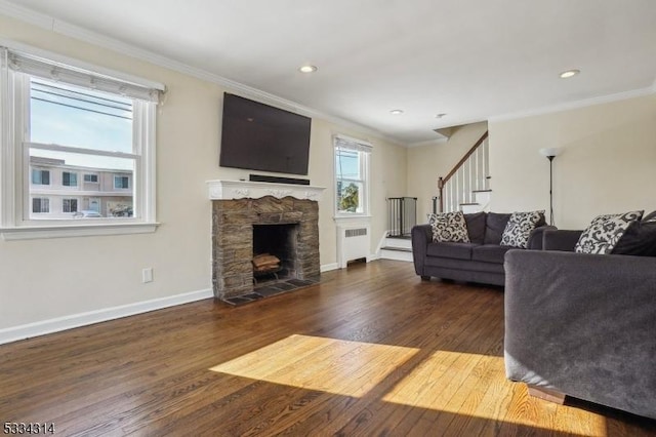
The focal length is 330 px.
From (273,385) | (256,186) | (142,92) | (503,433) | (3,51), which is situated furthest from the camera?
(256,186)

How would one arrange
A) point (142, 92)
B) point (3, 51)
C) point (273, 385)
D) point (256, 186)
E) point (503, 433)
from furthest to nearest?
point (256, 186), point (142, 92), point (3, 51), point (273, 385), point (503, 433)

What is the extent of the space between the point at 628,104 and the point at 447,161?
2954 mm

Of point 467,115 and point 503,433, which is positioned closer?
point 503,433

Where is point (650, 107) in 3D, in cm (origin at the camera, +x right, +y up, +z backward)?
(402, 139, -417)

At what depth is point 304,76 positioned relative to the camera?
367 centimetres

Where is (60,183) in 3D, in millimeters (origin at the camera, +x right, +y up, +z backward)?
(-2178, 289, -2727)

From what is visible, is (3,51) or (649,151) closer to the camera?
(3,51)

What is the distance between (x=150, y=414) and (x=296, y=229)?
3.10 metres

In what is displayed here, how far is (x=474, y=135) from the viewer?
6539mm

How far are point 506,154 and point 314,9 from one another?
13.2 feet

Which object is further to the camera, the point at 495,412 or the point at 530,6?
the point at 530,6

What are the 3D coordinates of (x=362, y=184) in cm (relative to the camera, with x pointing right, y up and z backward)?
(63, 63, -609)

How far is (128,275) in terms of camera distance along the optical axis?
3.03 m

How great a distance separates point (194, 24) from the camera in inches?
103

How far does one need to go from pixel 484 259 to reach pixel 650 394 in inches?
105

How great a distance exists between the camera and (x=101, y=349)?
7.55ft

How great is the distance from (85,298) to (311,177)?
3074 mm

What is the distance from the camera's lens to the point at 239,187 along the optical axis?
369cm

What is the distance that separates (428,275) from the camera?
445 centimetres

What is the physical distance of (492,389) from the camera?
1.76m

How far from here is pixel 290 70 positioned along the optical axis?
3.50 m

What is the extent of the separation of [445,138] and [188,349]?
6176mm
